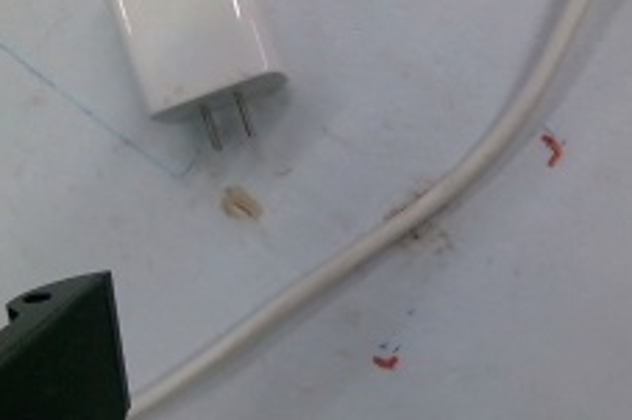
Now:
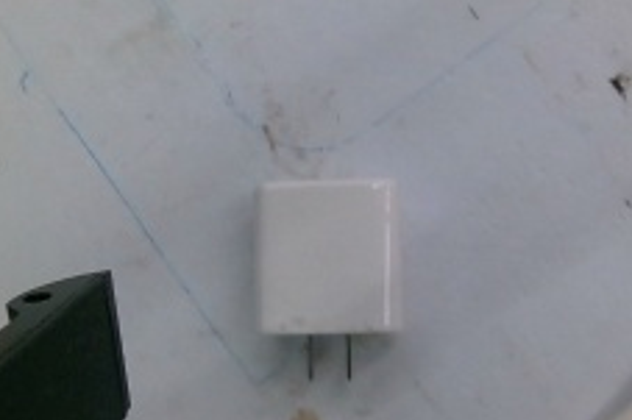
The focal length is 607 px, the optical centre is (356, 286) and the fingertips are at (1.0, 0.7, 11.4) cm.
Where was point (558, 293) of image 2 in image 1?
out of view
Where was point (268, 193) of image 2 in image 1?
out of view
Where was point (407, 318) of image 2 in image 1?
[291, 64]
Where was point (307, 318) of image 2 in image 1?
[186, 84]
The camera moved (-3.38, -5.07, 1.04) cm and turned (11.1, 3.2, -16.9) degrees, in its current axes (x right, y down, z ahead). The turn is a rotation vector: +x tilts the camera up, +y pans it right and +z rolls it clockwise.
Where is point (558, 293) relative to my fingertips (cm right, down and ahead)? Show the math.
In image 1: out of view, so can't triangulate
Depth ≈ 21.2 cm
Right of the camera = (x - centre x) × depth / focal length = (558 - 356) × 21.2 / 607 = 7.1 cm
Down from the camera = (y - centre y) × depth / focal length = (293 - 286) × 21.2 / 607 = 0.2 cm
Offset = (right, down, depth) - fingertips = (7.1, 0.2, 21.2) - (1.0, 0.7, 11.4) = (6.1, -0.5, 9.8) cm
Is that point where the fingertips would close? no
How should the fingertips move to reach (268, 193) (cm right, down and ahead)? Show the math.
In image 1: out of view, so can't triangulate
Depth ≈ 19.3 cm
Right of the camera = (x - centre x) × depth / focal length = (268 - 356) × 19.3 / 607 = -2.8 cm
Down from the camera = (y - centre y) × depth / focal length = (193 - 286) × 19.3 / 607 = -3.0 cm
Offset = (right, down, depth) - fingertips = (-2.8, -3.0, 19.3) - (1.0, 0.7, 11.4) = (-3.8, -3.7, 7.9) cm
Is that point where the fingertips would close? no
